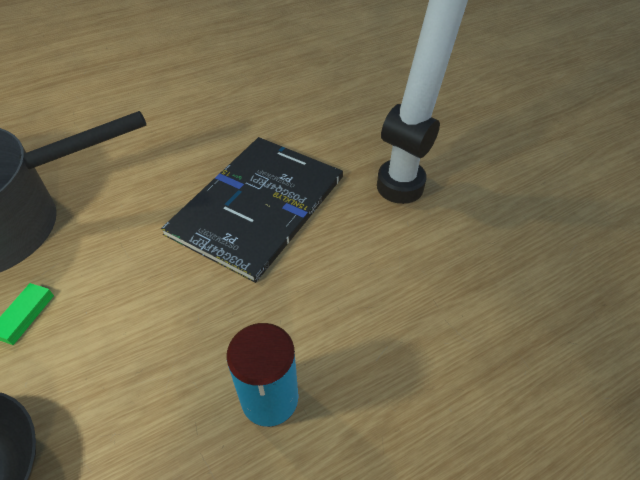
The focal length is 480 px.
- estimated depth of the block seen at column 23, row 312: 24 inches
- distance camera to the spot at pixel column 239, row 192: 30 inches
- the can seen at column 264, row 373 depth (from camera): 18 inches
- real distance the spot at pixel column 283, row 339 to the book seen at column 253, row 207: 12 inches
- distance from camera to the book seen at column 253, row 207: 29 inches
